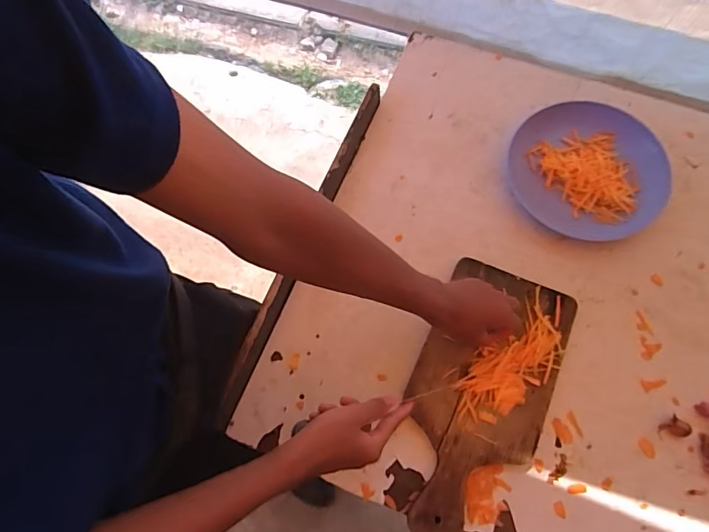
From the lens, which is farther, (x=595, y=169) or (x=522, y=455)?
(x=595, y=169)

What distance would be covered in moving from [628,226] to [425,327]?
1.084 feet

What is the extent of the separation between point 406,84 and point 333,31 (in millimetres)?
1482

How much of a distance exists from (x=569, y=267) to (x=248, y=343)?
1.472 ft

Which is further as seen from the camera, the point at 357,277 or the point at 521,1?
the point at 521,1

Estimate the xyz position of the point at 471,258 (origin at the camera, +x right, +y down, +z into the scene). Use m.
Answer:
(0.165, -0.011, 0.656)

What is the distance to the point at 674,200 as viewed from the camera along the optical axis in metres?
0.678

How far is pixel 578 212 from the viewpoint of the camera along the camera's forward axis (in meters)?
0.680

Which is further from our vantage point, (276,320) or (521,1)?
(521,1)

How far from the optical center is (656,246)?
2.141ft

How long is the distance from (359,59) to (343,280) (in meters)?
1.866

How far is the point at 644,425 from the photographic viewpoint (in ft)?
1.890

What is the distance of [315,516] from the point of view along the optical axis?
1258 mm

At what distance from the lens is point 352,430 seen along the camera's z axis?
1.533 ft

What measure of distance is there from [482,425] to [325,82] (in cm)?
161.1

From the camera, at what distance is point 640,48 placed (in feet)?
2.485

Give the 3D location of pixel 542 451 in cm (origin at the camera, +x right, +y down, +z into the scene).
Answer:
(22.9, 22.5, 56.7)

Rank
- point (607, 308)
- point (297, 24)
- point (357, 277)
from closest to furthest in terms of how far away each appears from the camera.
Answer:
point (357, 277) → point (607, 308) → point (297, 24)

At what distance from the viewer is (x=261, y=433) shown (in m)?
0.593

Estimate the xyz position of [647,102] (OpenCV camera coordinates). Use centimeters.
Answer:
(47.4, -26.4, 75.2)

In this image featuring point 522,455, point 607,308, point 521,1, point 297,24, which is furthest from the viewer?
point 297,24

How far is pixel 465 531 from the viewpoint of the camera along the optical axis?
54.3 centimetres

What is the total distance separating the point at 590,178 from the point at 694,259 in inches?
7.08
